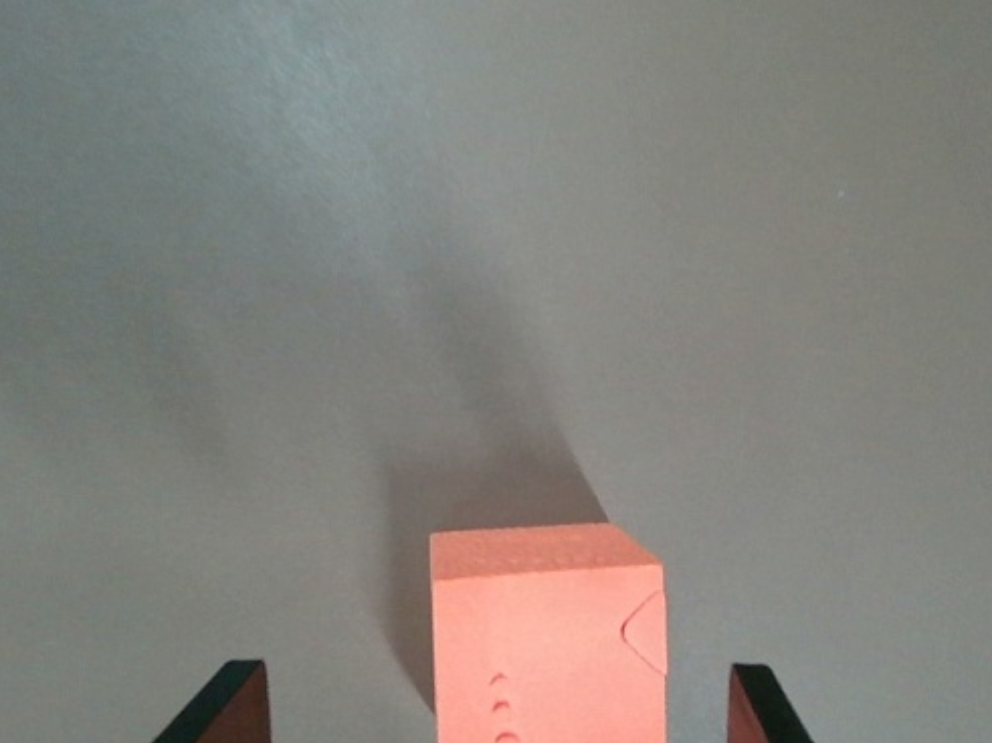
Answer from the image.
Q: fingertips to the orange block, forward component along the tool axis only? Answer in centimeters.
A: 3.7 centimeters
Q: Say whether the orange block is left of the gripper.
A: no
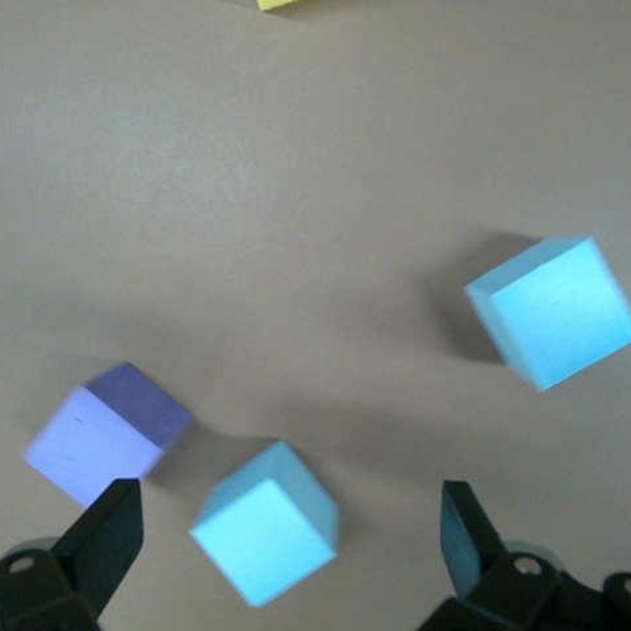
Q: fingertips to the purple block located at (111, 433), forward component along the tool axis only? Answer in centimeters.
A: 12.4 centimeters
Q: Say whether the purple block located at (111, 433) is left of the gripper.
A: yes
